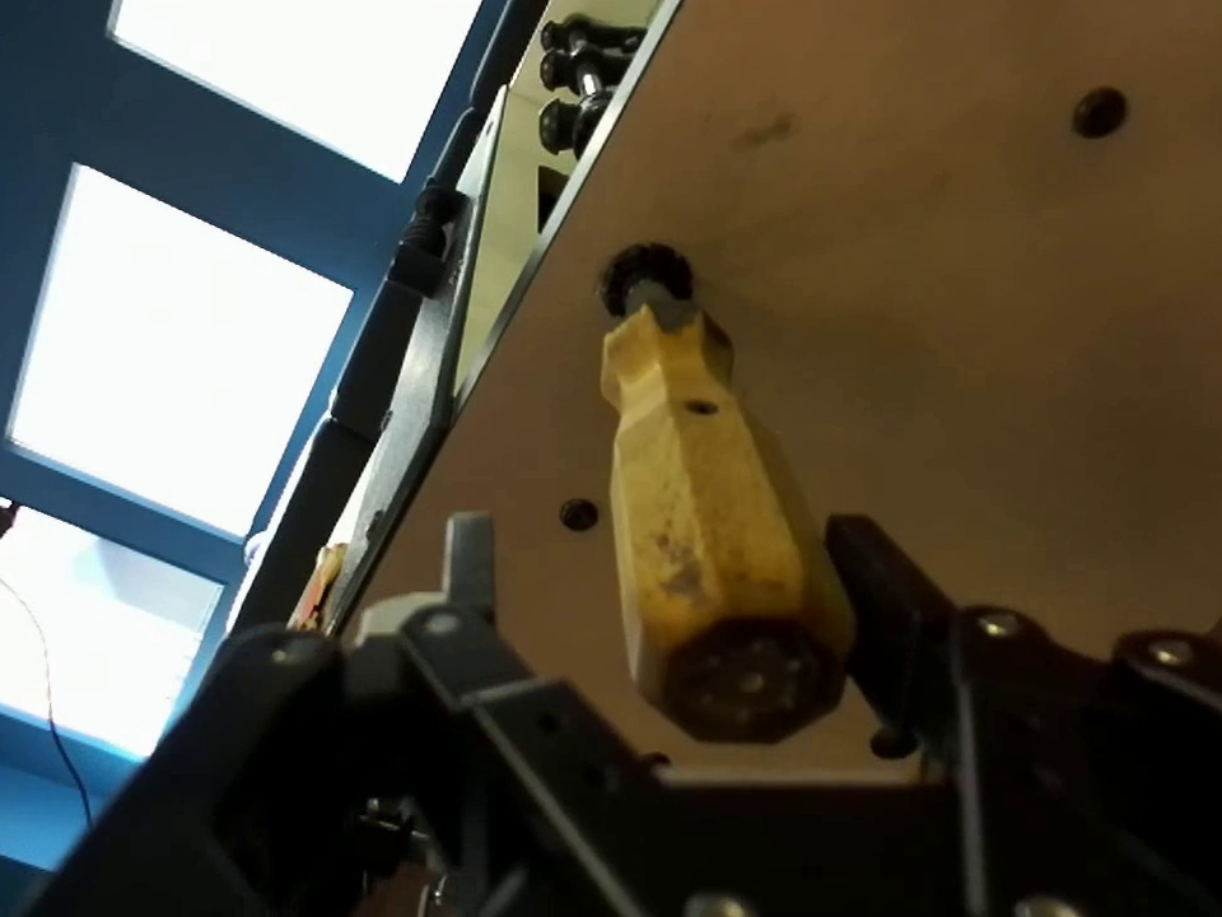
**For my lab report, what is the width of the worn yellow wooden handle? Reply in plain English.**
The real-world width of the worn yellow wooden handle is close to 1.3in.

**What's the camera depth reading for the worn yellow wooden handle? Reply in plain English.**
The worn yellow wooden handle lies at roughly 5.9in from the camera.

